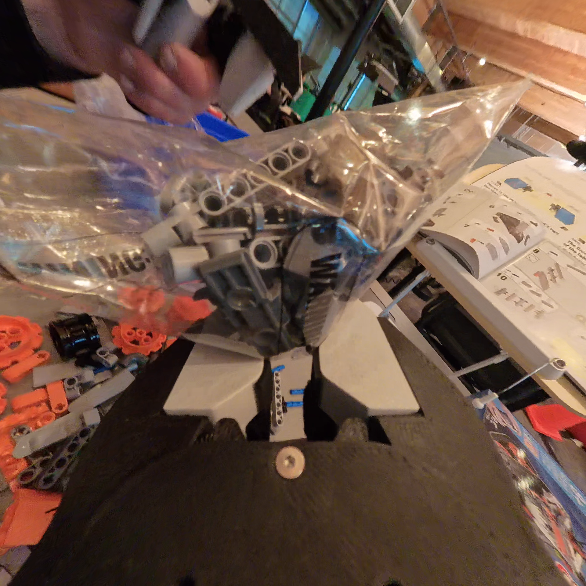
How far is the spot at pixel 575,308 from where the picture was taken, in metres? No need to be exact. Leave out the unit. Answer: 0.29
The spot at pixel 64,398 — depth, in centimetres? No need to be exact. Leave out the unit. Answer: 16
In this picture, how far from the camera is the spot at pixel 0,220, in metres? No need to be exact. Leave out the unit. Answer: 0.05
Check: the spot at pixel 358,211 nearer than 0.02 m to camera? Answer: No.
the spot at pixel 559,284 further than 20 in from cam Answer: No.
